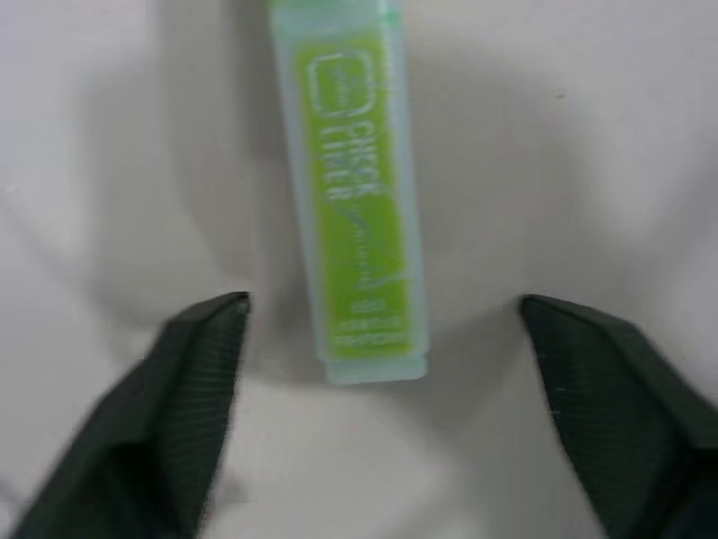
Check which of the point at x=118, y=304 and the point at x=436, y=58 is farther from the camera.
the point at x=118, y=304
Depth reading at the point at x=461, y=145?
approx. 89 mm
In the actual world, the point at x=229, y=237 is how far from the point at x=444, y=127?
approx. 51 mm
From where this photo was taken, how far away is the point at x=169, y=102?
approx. 90 mm
What is the distance between the point at x=436, y=58 and the point at x=146, y=140, measured point to point?
approx. 62 mm
What depth would a depth sensor at the camera report for the point at x=444, y=127?
approx. 88 mm
